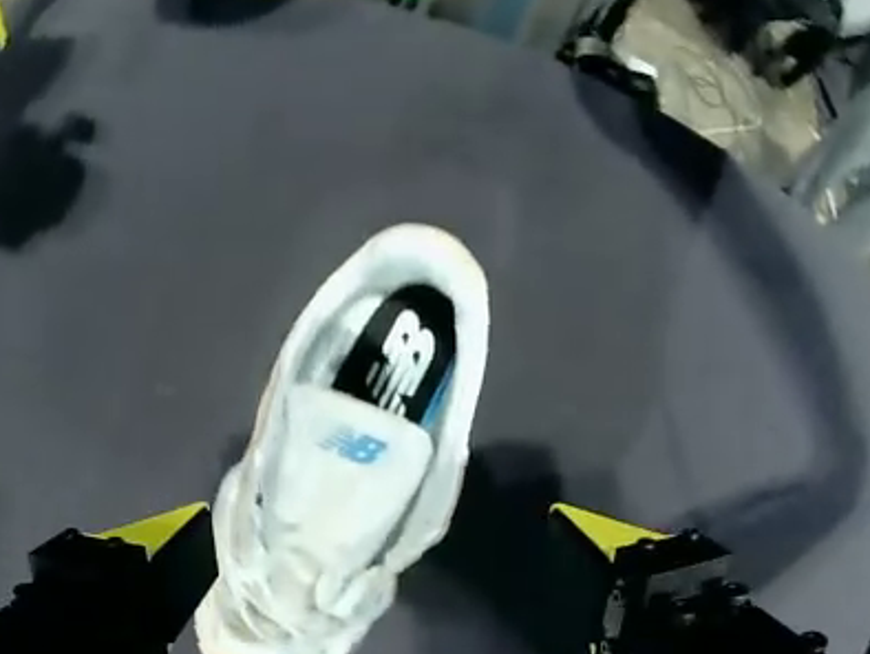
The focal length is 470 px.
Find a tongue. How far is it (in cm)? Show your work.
Position in the image: (354, 458)
Opposite edges: (280, 458), (405, 508)
Size in pixels = √((405 - 280)² + (508 - 458)²) = 135 px
True size ≈ 5.6 cm
Depth = focal length × true size / size in pixels = 470 × 5.6 / 135 = 19.5 cm
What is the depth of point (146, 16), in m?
0.339
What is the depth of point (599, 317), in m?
0.298
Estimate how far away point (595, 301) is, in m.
0.300
